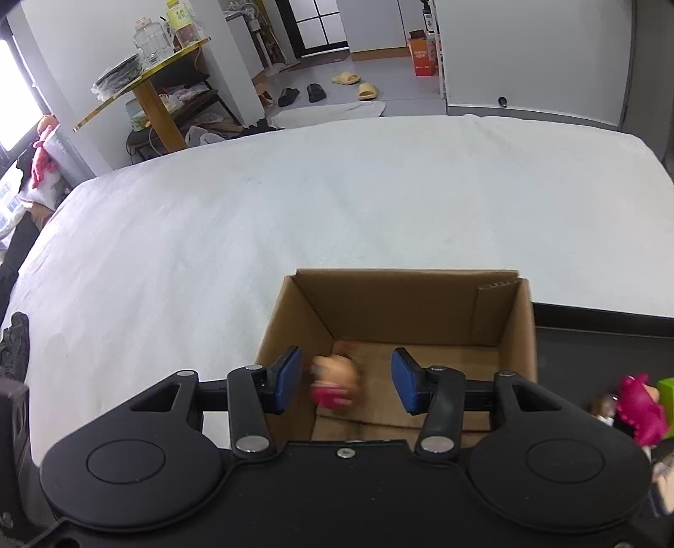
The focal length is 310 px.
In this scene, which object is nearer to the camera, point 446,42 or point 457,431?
point 457,431

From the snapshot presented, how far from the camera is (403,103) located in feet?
4.745

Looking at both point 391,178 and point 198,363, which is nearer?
point 198,363

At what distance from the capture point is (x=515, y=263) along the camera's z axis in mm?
283

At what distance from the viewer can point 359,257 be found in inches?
13.19

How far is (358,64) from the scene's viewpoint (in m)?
1.997

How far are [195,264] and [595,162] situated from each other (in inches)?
23.54

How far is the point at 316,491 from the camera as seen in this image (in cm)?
4.5

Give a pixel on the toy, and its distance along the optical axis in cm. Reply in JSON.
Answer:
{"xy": [334, 381], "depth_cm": 19.3}

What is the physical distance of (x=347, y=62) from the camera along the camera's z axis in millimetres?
2096

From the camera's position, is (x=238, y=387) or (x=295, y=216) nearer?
(x=238, y=387)

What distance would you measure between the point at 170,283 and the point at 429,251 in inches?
13.37

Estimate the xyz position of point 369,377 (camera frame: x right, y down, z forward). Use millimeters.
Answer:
(17, 74, 235)

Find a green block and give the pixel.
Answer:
(665, 392)

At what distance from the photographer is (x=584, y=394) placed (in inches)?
7.35

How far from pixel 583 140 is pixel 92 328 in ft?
2.801

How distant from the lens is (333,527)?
3.7 centimetres

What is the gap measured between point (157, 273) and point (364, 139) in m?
0.388

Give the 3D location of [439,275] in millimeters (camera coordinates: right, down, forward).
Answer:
(55, -4, 179)
